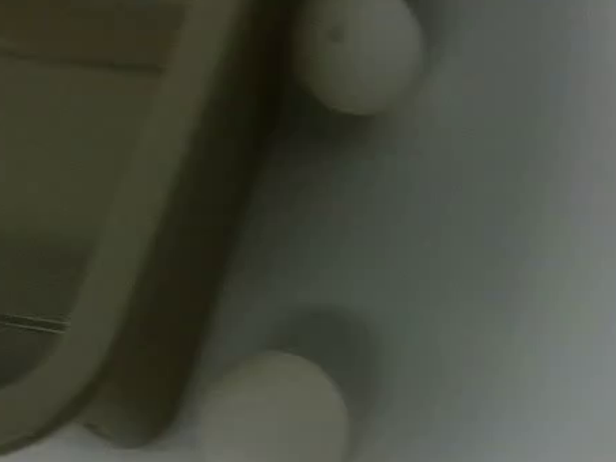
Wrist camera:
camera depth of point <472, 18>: 403 millimetres
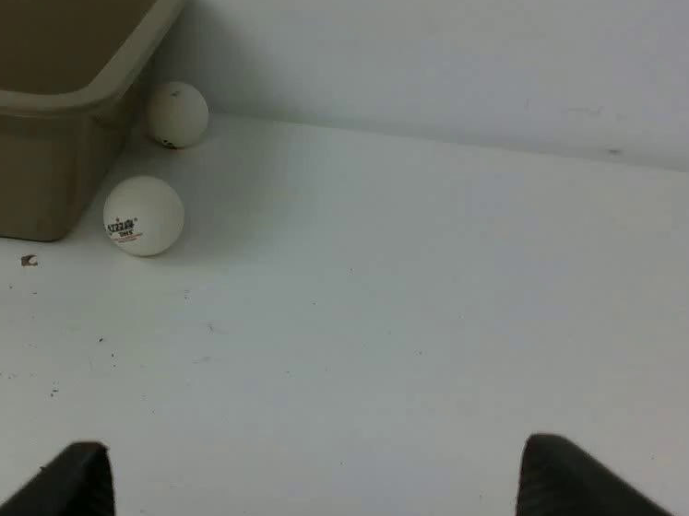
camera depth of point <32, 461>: 310 millimetres
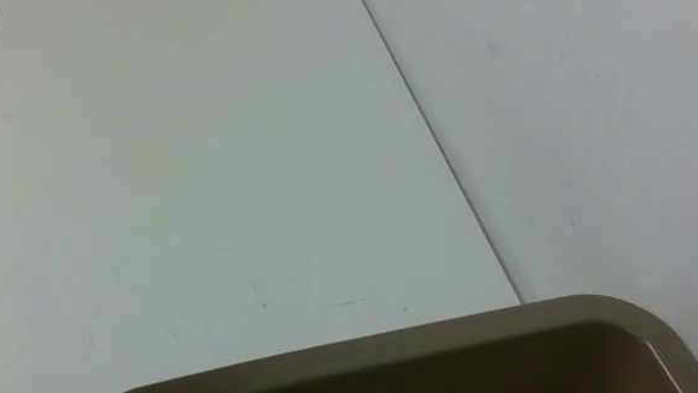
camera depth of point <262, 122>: 654 millimetres
